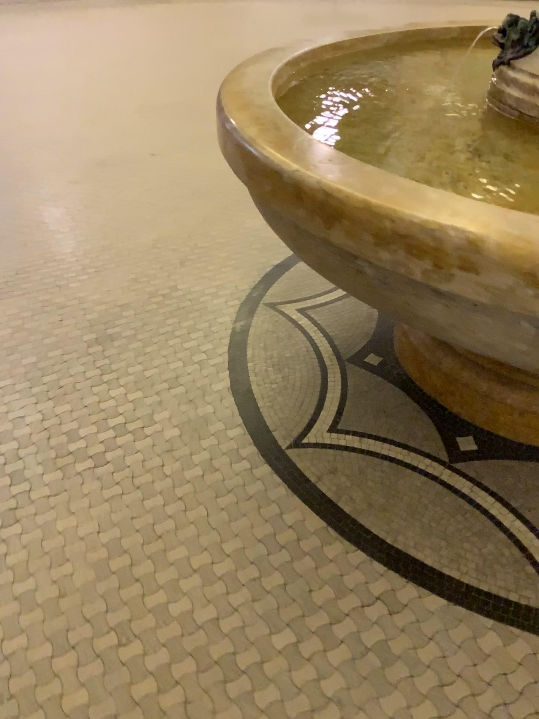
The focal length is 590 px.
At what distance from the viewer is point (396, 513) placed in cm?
141

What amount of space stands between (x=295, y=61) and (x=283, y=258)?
0.81m

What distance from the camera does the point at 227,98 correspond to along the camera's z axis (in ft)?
4.56

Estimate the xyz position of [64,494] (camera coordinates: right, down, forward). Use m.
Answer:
(-0.50, 0.35, 1.46)

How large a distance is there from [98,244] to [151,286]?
0.43 meters

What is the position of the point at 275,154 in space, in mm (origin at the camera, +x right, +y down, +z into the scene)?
(13, -366, 1100)

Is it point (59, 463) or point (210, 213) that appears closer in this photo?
point (59, 463)

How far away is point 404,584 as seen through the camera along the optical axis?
1.27m

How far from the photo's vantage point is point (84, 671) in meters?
1.13

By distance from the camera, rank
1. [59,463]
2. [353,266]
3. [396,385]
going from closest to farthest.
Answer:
[353,266], [59,463], [396,385]

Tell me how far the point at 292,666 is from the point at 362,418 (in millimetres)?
712

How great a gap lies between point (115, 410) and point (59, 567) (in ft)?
1.63

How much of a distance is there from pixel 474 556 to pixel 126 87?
427 centimetres

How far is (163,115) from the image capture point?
155 inches

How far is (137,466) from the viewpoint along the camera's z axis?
5.01ft

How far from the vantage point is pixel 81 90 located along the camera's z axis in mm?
4430

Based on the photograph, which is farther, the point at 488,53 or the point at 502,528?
the point at 488,53

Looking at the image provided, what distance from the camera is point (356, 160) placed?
1457mm

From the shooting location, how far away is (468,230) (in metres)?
0.84

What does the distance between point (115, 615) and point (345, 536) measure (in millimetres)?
525

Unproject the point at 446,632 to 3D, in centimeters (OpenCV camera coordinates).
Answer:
(36, 56, 119)

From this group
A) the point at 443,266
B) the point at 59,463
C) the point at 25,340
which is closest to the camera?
the point at 443,266

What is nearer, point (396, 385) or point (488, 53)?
point (396, 385)
